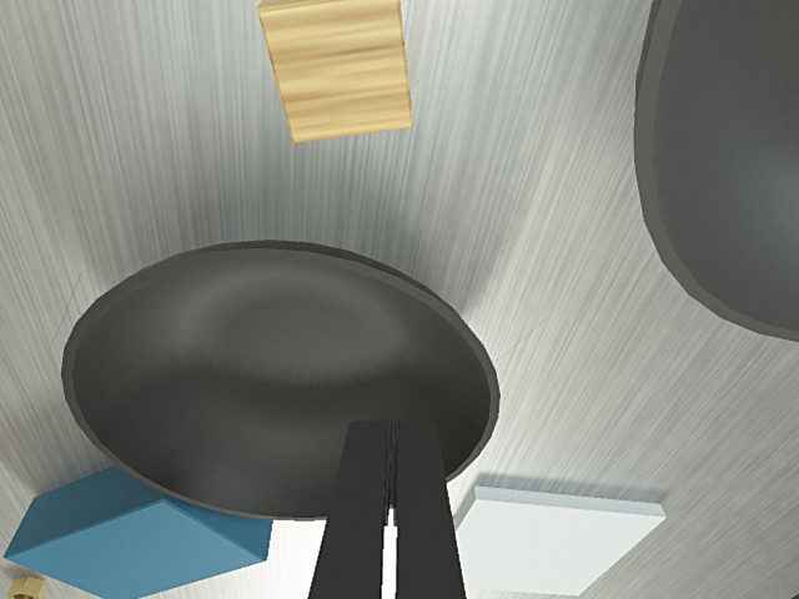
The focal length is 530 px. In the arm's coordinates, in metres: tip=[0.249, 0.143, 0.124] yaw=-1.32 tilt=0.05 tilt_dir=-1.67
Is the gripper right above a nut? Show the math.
Nut: pixel (26, 588)
Where the gripper would land: (389, 276)
Gap right in the picture ≈ -0.212 m
Gap up in the picture ≈ -0.232 m
Picture right, in the arm's axes = (cos(yaw), sin(yaw)) = (cos(-1.32), sin(-1.32)) = (0.248, -0.969)
Picture up, in the arm's axes = (-sin(yaw), cos(yaw)) = (0.969, 0.248)
Move = gap right × picture right + gap up × picture up = -0.212 × (0.248, -0.969) + (-0.232) × (0.969, 0.248) = (-0.277, 0.148) m
Goal = tip + move = (0.249, 0.143) + (-0.277, 0.148) = (-0.028, 0.291) m
Distance to move = √((-0.277)² + 0.148²) = 0.314 m
Lined up (within 0.02 m)? 0.314 ≥ 0.02, so no
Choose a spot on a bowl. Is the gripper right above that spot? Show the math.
Bowl: pixel (270, 373)
Where the gripper would land: (389, 276)
Gap right in the picture ≈ -0.045 m
Gap up in the picture ≈ -0.058 m
Picture right, in the arm's axes = (cos(yaw), sin(yaw)) = (cos(-1.32), sin(-1.32)) = (0.248, -0.969)
Picture up, in the arm's axes = (-sin(yaw), cos(yaw)) = (0.969, 0.248)
Move = gap right × picture right + gap up × picture up = -0.045 × (0.248, -0.969) + (-0.058) × (0.969, 0.248) = (-0.067, 0.029) m
Goal = tip + move = (0.249, 0.143) + (-0.067, 0.029) = (0.182, 0.172) m
Distance to move = √((-0.067)² + 0.029²) = 0.073 m
Lined up (within 0.02 m)? 0.073 ≥ 0.02, so no
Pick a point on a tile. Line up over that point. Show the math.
Tile: pixel (546, 538)
Where the gripper would land: (389, 276)
Gap right in the picture ≈ 0.078 m
Gap up in the picture ≈ -0.190 m
Picture right, in the arm's axes = (cos(yaw), sin(yaw)) = (cos(-1.32), sin(-1.32)) = (0.248, -0.969)
Picture up, in the arm's axes = (-sin(yaw), cos(yaw)) = (0.969, 0.248)
Move = gap right × picture right + gap up × picture up = 0.078 × (0.248, -0.969) + (-0.190) × (0.969, 0.248) = (-0.165, -0.123) m
Goal = tip + move = (0.249, 0.143) + (-0.165, -0.123) = (0.084, 0.020) m
Distance to move = √((-0.165)² + (-0.123)²) = 0.206 m
Lined up to begin with (within 0.02 m)? 0.206 ≥ 0.02, so no
